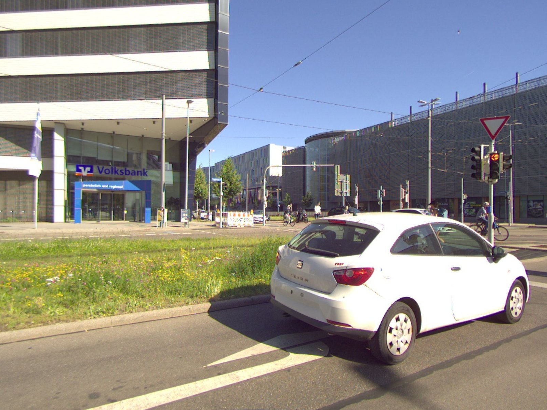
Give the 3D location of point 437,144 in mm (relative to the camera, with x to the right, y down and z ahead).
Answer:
(34763, -12355, 73690)

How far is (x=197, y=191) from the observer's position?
46.2 meters

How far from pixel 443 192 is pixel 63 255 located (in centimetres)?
7600

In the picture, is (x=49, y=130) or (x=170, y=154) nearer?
(x=49, y=130)

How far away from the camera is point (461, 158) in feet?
227

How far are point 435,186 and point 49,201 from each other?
70.5m

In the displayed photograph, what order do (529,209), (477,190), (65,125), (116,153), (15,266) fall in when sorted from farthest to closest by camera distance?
(477,190)
(529,209)
(116,153)
(65,125)
(15,266)

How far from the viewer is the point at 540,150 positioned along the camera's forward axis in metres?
58.2

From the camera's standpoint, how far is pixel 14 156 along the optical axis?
93.2ft

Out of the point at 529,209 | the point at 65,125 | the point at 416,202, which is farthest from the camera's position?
the point at 416,202

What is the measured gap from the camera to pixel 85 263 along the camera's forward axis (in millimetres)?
6323

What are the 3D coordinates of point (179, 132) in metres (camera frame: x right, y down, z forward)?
(-9.11, -6.79, 32.25)

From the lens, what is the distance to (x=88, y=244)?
993 cm

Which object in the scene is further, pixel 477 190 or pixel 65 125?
pixel 477 190

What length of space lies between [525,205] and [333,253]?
7115 centimetres

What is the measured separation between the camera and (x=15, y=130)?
2847cm

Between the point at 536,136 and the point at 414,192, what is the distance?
24.4m

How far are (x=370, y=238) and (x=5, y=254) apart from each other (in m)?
9.50

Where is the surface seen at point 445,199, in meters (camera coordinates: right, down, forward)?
(35.87, -1.19, 72.28)

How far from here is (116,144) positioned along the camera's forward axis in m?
32.4

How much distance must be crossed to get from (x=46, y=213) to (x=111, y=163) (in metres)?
7.17

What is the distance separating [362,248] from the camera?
3347mm

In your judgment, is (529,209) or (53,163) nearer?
(53,163)
